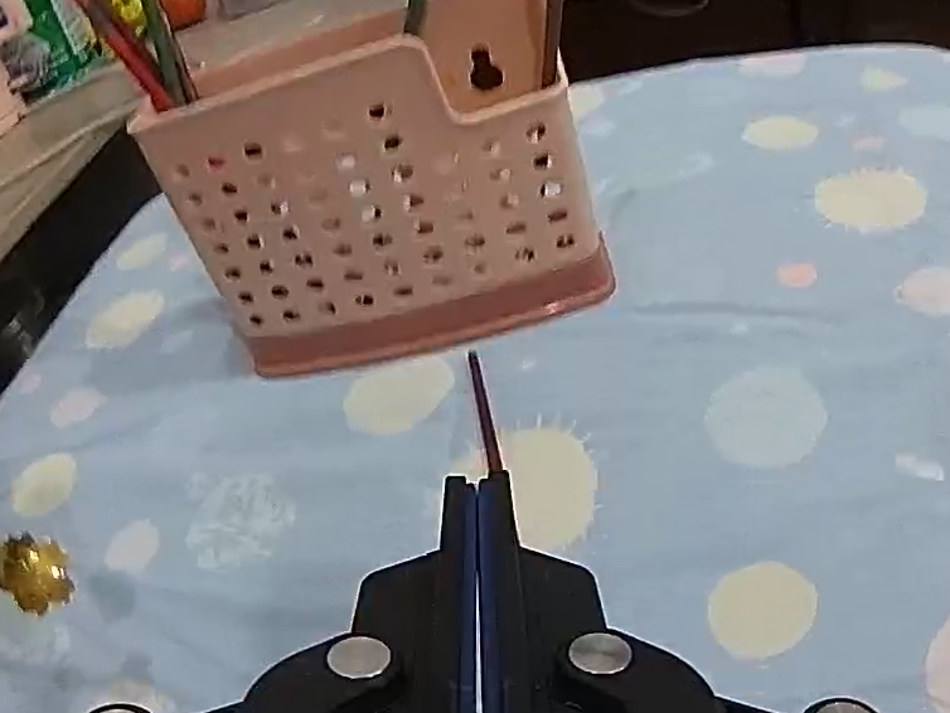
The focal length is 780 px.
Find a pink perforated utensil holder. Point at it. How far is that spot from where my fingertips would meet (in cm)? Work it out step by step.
Where the fingertips would meet: at (484, 524), depth ≈ 12.9 cm
Pink perforated utensil holder: at (378, 193), depth ≈ 32.4 cm
Forward = object depth - fingertip depth = 32.4 - 12.9 = 19.5 cm
Right of the fingertips ≈ -4.3 cm
Down from the fingertips ≈ -8.5 cm
Distance = sqrt(forward^2 + right^2 + down^2) = sqrt(19.5^2 + (-4.3)^2 + (-8.5)^2) = 21.7 cm
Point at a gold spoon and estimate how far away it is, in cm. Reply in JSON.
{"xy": [34, 578], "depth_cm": 21.1}
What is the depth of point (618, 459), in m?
0.287
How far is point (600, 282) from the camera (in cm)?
36.6
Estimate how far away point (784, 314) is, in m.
0.321
